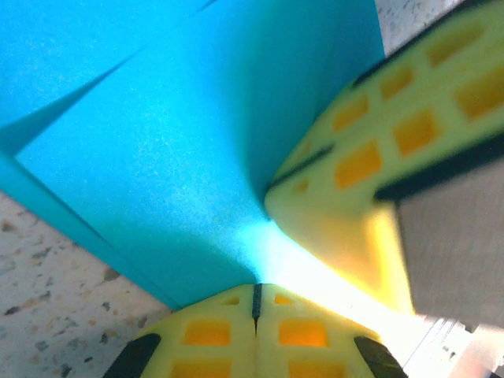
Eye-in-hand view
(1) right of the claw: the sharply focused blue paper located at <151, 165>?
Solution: no
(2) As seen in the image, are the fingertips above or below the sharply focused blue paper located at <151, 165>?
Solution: below
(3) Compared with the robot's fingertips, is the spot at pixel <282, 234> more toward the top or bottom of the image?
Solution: top
